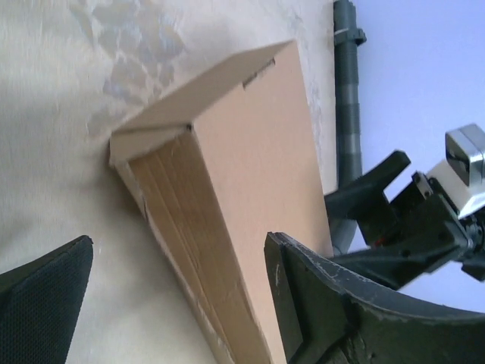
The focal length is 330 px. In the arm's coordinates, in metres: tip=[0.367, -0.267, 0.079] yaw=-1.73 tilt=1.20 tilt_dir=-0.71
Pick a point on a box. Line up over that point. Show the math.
Box: at (214, 162)
Where the gripper would land: (92, 230)
Error right in the picture ~ 0.028 m
Error up in the picture ~ 0.037 m
Picture right, in the arm's axes = (cos(yaw), sin(yaw)) = (cos(-1.73), sin(-1.73)) = (-0.159, -0.987)
Picture up, in the arm's axes = (-sin(yaw), cos(yaw)) = (0.987, -0.159)
Move = error right * picture right + error up * picture up = 0.028 * (-0.159, -0.987) + 0.037 * (0.987, -0.159) = (0.032, -0.034) m
Target = tip + move = (0.367, -0.267) + (0.032, -0.034) = (0.399, -0.301) m
Length of the move = sqrt(0.032**2 + (-0.034)**2) = 0.047 m
Lined up before moving (within 0.02 m)? 0.047 >= 0.02, so no
